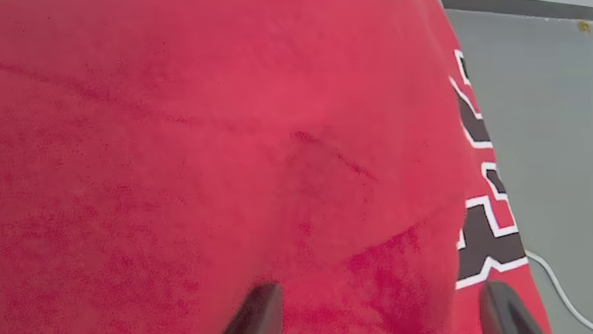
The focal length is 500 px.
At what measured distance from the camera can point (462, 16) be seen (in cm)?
74.9

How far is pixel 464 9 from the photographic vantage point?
748mm

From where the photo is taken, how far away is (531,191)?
0.642 metres

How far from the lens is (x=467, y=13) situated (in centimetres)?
75.4

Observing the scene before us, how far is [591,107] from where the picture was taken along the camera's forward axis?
0.758 metres

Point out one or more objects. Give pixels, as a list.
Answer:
- red garment (49, 234)

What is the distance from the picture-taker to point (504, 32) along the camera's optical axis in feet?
2.511

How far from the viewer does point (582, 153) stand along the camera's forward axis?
70.8 centimetres

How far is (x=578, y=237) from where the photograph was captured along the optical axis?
634 millimetres

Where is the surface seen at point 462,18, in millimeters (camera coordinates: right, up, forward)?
(241, 214, 747)
